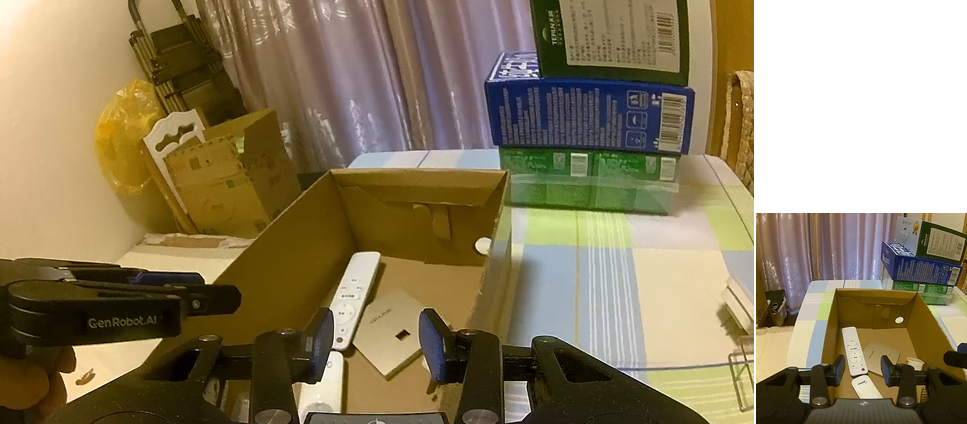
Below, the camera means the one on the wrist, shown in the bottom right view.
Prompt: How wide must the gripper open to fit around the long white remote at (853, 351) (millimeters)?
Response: 39

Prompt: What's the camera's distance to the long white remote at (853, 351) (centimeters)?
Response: 35.0

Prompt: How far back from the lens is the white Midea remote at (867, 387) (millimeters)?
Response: 283

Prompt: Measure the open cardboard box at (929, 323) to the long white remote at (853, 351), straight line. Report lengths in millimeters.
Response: 188

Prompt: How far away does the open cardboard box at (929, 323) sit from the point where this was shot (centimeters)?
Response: 30.9

